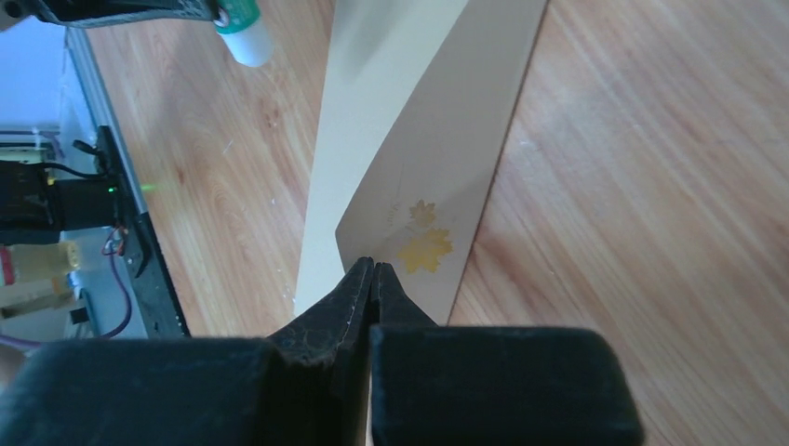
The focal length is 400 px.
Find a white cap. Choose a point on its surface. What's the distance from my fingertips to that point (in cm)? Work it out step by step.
Where the fingertips would meet: at (374, 269), depth ~ 14.9 cm
White cap: at (250, 46), depth ~ 16.3 cm
Forward = object depth - fingertip depth = 16.3 - 14.9 = 1.4 cm
Right of the fingertips ~ -5.2 cm
Down from the fingertips ~ -9.0 cm
Straight-line distance = sqrt(forward**2 + right**2 + down**2) = sqrt(1.4**2 + (-5.2)**2 + (-9.0)**2) = 10.5 cm
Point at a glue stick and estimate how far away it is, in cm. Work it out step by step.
Location: (239, 25)
Edges: (223, 39), (262, 24)
Size in pixels = sqrt((262 - 223)**2 + (39 - 24)**2) = 42 px
True size ~ 1.7 cm
Depth = focal length * true size / size in pixels = 400 * 1.7 / 42 = 16.2 cm
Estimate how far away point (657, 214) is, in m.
0.122
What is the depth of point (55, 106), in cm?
70.6
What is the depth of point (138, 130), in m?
0.445
